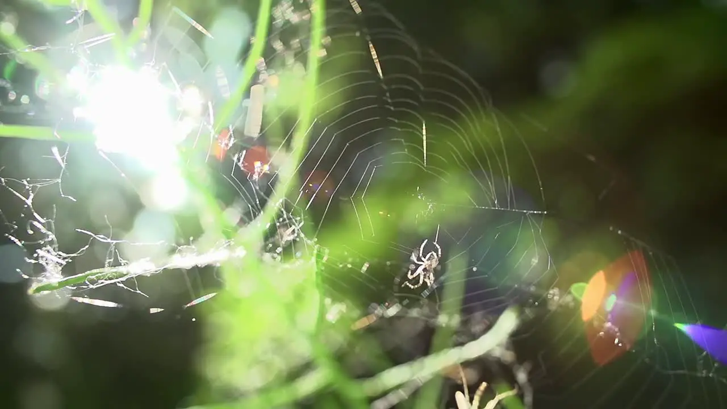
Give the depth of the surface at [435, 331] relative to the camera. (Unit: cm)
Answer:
It's roughly 27.9 cm from the lens.
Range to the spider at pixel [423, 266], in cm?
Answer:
Close to 25.8 cm.
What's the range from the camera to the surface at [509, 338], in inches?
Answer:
Depth: 10.8 in.
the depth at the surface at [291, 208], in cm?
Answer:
Depth: 23.7 cm.
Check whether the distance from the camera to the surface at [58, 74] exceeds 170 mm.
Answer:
yes
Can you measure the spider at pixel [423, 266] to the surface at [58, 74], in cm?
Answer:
That's roughly 13.3 cm.
